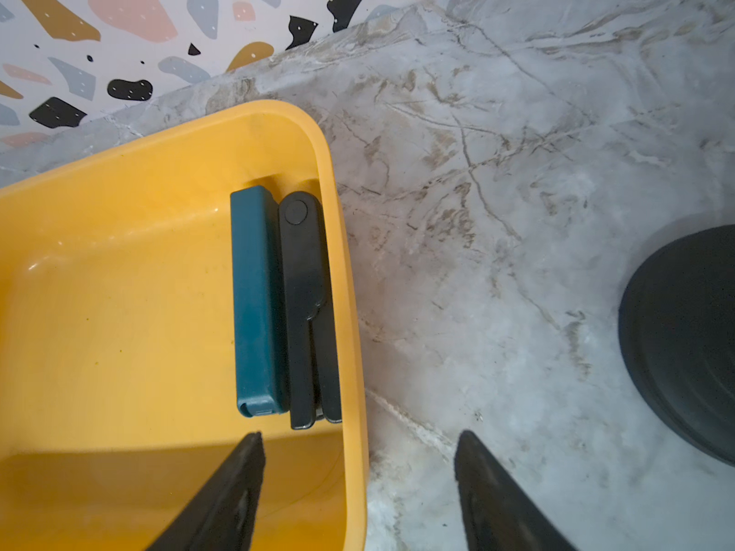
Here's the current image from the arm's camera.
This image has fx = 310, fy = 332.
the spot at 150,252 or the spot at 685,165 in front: the spot at 685,165
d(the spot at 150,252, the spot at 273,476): 20.0 centimeters
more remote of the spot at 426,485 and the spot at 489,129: the spot at 489,129
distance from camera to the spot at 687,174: 18.6 centimeters
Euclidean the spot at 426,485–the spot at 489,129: 22.2 centimeters
